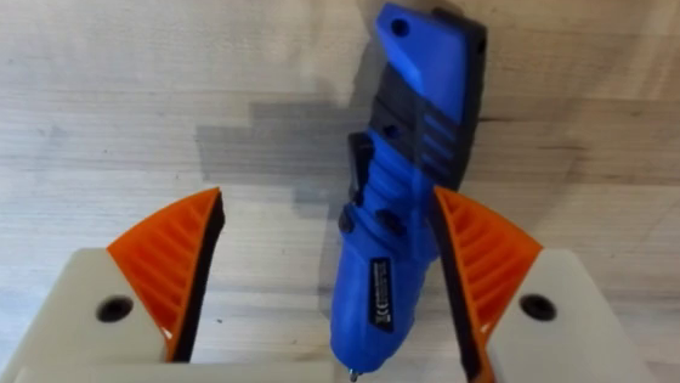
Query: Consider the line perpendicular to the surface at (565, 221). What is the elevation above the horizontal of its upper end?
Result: 90°
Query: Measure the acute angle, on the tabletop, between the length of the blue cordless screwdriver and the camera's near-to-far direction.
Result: 7°
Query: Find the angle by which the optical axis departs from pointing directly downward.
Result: 31°
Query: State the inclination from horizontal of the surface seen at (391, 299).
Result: 20°
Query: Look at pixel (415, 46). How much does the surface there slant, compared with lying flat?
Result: 28°
